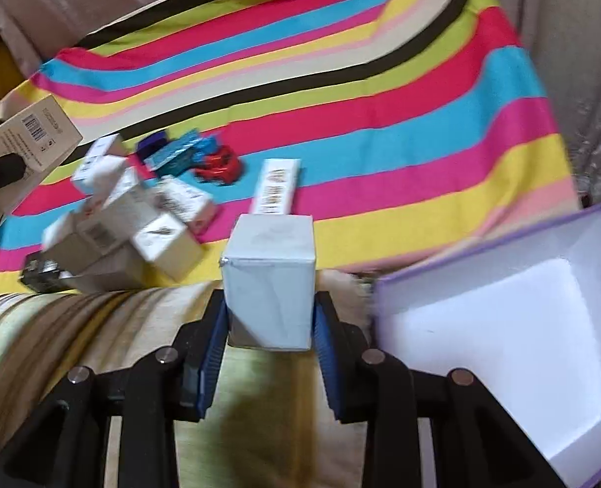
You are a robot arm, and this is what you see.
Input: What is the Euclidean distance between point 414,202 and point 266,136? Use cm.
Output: Estimated: 18.0 centimetres.
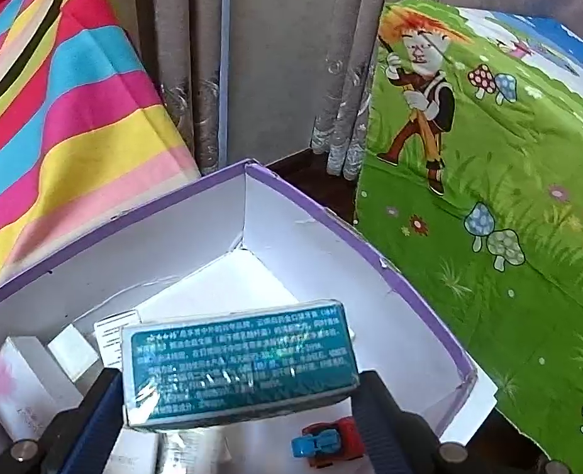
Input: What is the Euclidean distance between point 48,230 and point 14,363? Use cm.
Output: Estimated: 10.5 centimetres.
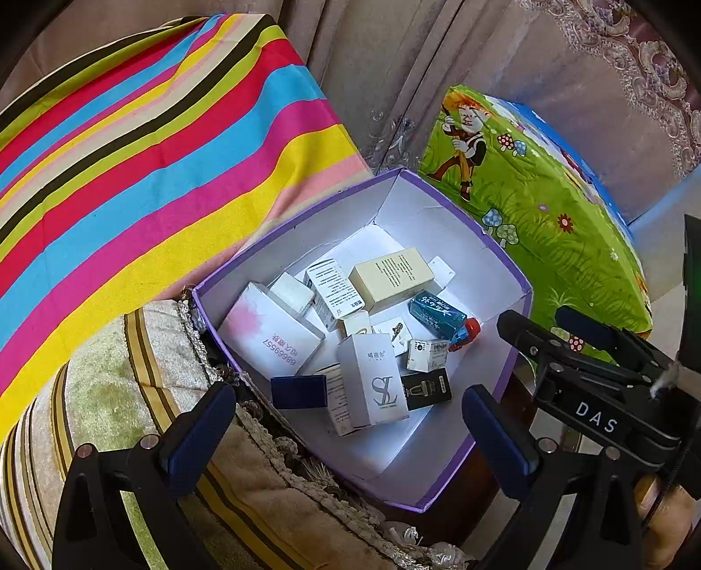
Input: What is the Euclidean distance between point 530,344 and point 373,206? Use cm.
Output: Estimated: 29.4 centimetres.
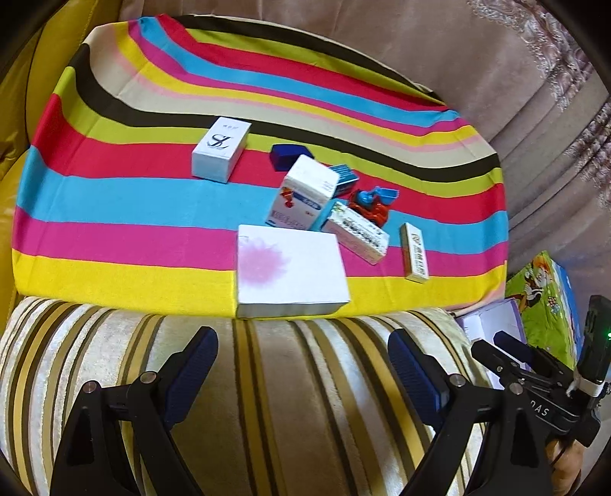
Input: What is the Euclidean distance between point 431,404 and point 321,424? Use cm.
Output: Estimated: 6.3 centimetres.
